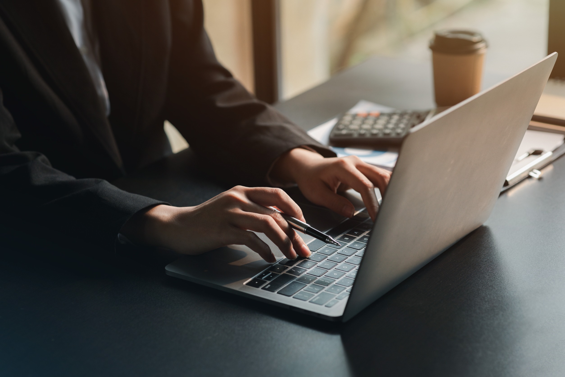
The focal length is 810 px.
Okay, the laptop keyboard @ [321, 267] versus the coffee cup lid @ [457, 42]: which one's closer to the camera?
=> The laptop keyboard.
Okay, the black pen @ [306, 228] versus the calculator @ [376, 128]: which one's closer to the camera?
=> The black pen.
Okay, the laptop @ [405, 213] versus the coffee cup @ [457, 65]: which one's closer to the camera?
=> The laptop.
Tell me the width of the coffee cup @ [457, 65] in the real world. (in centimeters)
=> 7.8cm.
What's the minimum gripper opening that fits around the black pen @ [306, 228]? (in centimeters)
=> 1.0cm.
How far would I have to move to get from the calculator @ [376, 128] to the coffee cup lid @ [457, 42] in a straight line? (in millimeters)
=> 198mm.
